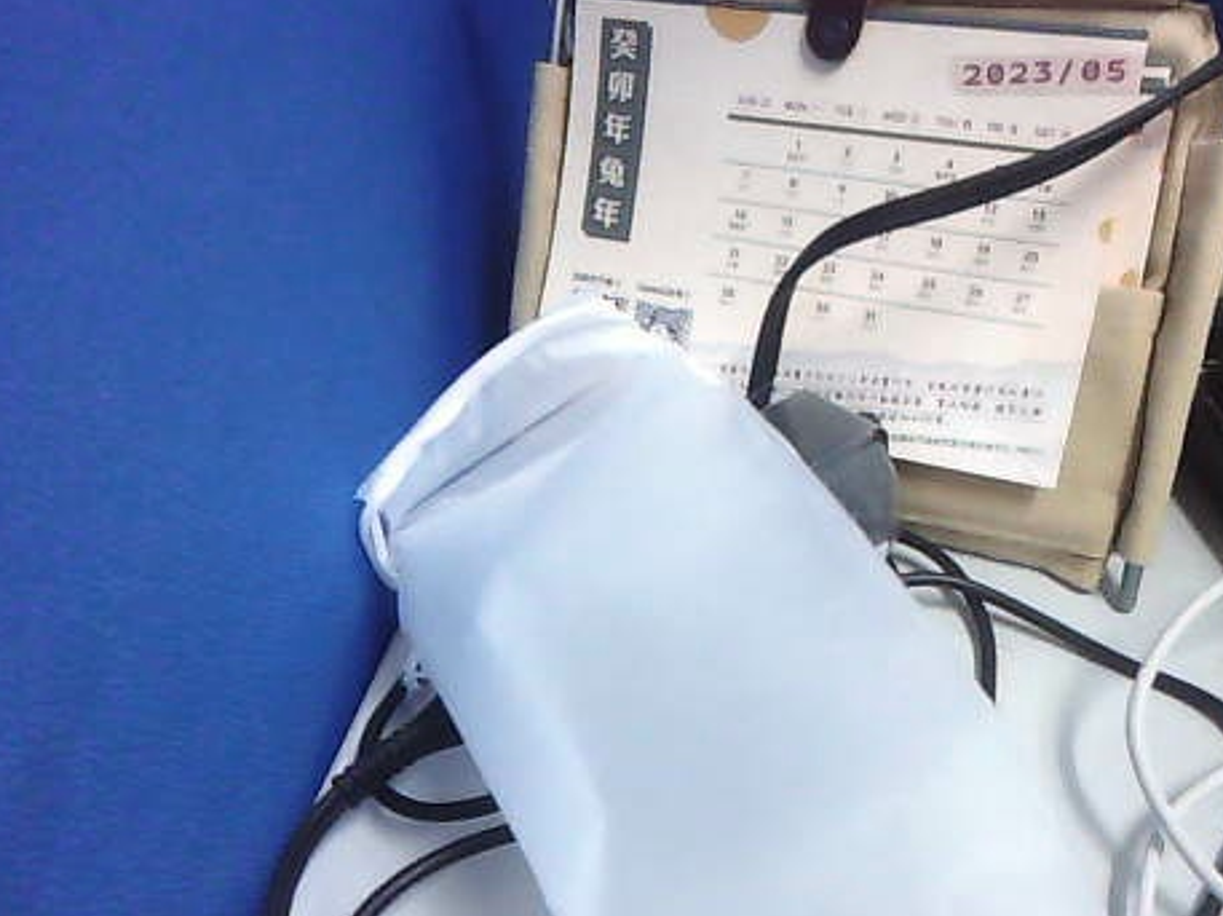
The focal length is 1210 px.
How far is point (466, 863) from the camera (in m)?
0.266
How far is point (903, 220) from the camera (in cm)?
28.9
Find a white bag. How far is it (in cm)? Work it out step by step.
Location: (766, 799)
Edge pixels: (546, 909), (984, 697)
Size in pixels = sqrt((984 - 546)^2 + (909 - 697)^2) = 487 px
Real size ≈ 8.9 cm
Distance from the camera = focal length * real size / size in pixels = 1210 * 8.9 / 487 = 22.1 cm
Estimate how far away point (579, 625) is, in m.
0.251
